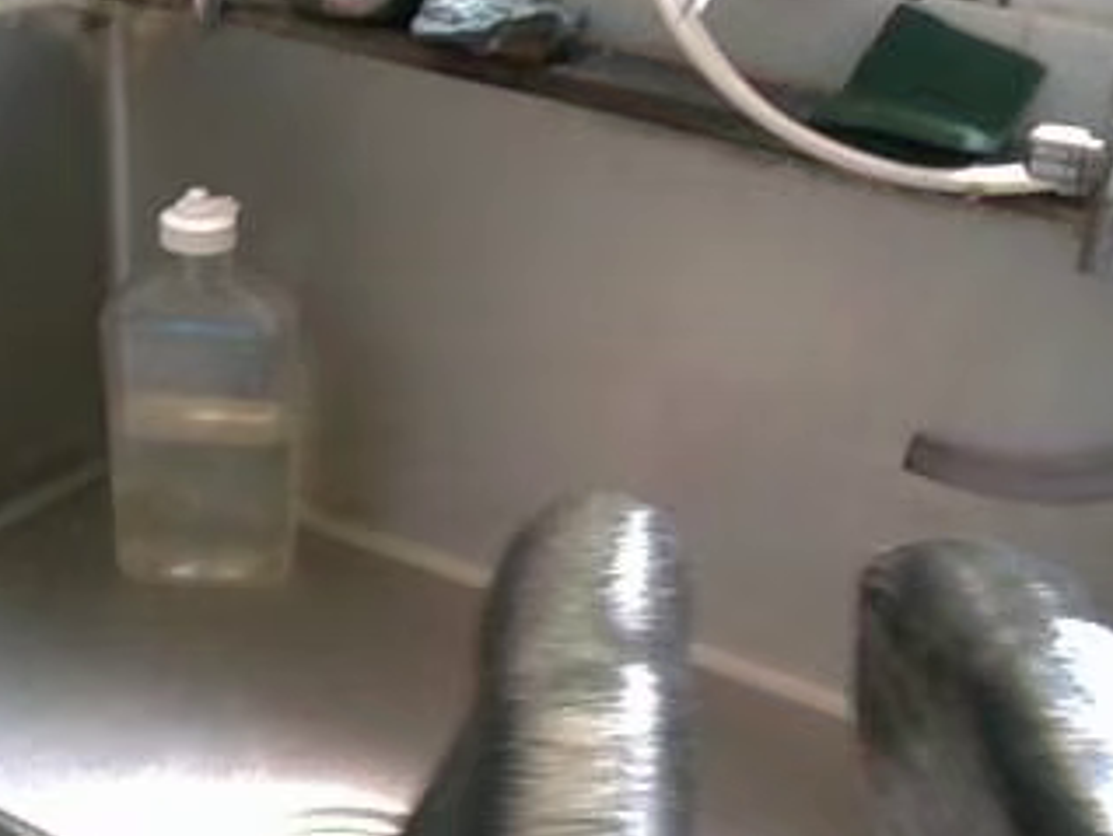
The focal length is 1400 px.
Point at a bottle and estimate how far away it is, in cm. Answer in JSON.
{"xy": [201, 397], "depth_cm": 58.4}
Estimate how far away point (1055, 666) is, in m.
0.074
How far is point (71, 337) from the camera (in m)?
0.638
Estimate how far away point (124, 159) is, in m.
0.626
